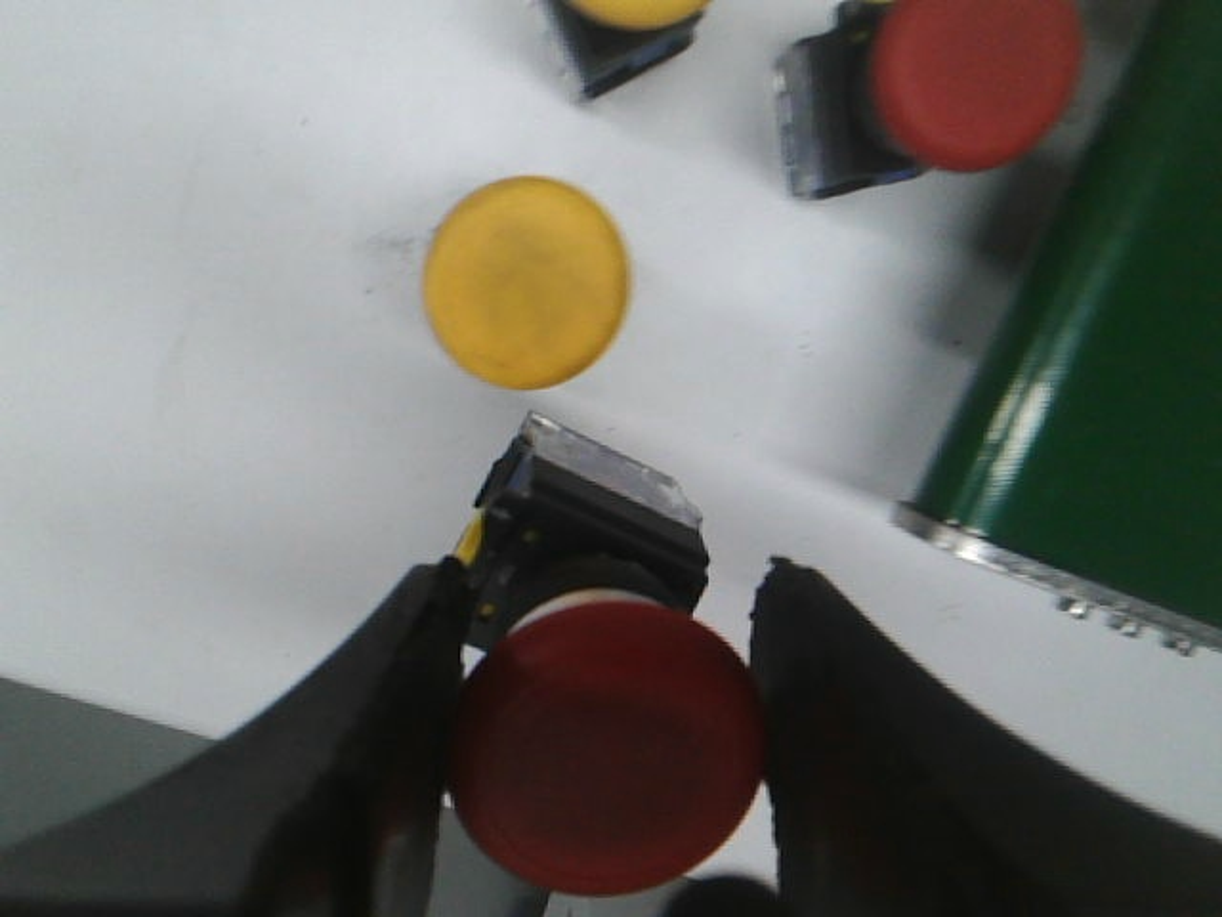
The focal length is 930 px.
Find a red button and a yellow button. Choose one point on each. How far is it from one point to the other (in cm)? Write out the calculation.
Red button: pixel (974, 77), depth ≈ 16.9 cm
Yellow button: pixel (527, 258), depth ≈ 16.7 cm
Offset in the image plane ≈ 8.6 cm
Depth offset = 16.9 − 16.7 = 0.2 cm
Distance = √(offset in the image plane² + depth offset²) = √(8.6² + 0.2²) = 8.6 cm
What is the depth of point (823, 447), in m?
0.26
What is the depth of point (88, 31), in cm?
22.1
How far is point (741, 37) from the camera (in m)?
0.24
